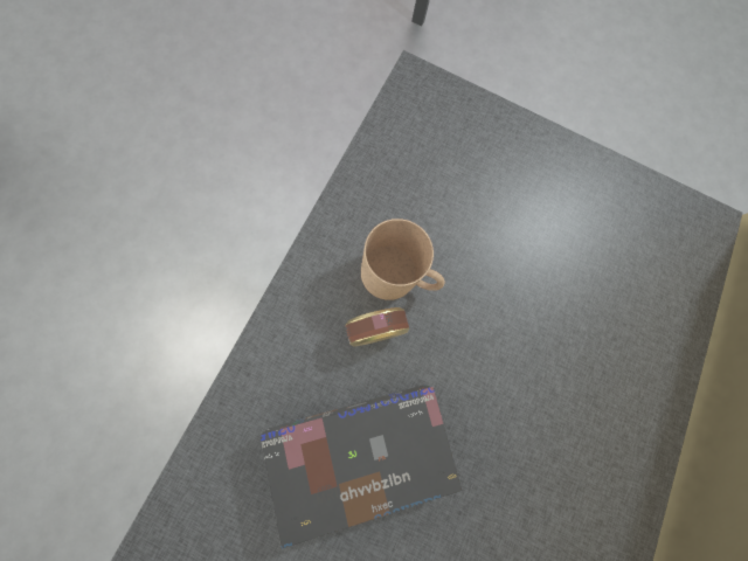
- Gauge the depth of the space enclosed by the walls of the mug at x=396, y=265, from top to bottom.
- 4.2 in
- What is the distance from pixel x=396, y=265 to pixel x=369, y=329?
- 5.5 in
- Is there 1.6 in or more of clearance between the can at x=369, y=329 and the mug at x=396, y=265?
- no
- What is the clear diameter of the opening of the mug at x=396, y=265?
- 3.4 in
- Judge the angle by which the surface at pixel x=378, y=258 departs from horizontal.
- 0 degrees
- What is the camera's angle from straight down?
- 14 degrees
